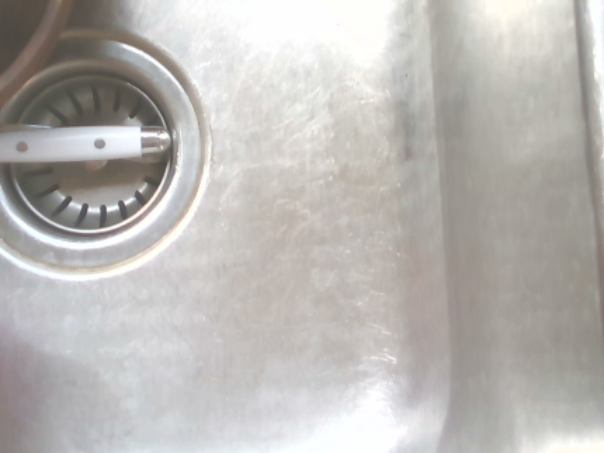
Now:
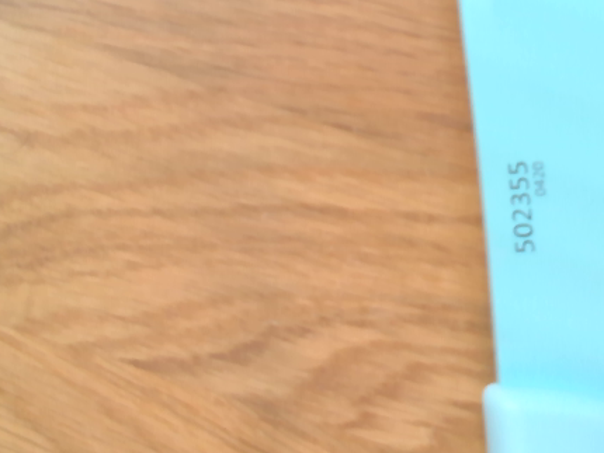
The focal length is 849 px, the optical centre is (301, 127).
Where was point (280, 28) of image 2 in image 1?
out of view
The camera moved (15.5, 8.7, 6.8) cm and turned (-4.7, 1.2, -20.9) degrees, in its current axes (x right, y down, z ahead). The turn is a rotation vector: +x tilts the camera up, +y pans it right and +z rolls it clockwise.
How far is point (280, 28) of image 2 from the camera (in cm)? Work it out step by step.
In image 1: out of view, so can't triangulate
Depth: about 14.0 cm
